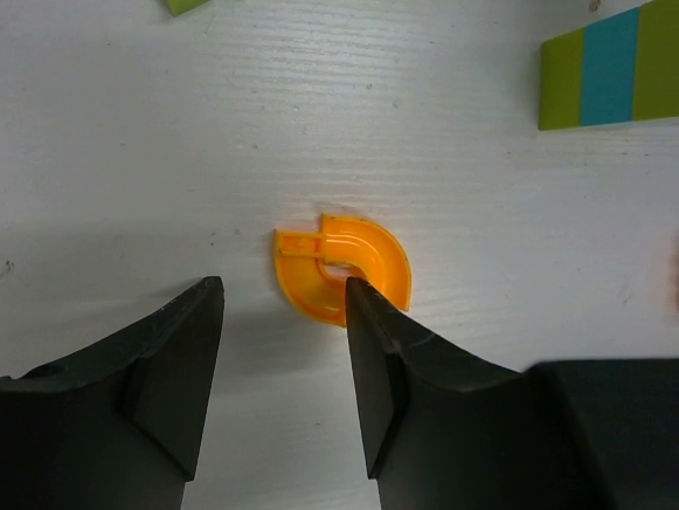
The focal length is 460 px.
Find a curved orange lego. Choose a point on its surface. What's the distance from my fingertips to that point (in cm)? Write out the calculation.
Where the fingertips would meet: at (289, 285), depth ≈ 14.9 cm
Curved orange lego: at (343, 267), depth ≈ 15.9 cm
Forward = object depth - fingertip depth = 15.9 - 14.9 = 1.0 cm
Right of the fingertips ≈ 1.8 cm
Down from the fingertips ≈ -0.5 cm
Straight-line distance = √(forward² + right² + down²) = √(1.0² + 1.8² + (-0.5)²) = 2.1 cm
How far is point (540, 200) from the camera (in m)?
0.172
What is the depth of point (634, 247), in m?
0.183
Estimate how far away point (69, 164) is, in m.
0.139
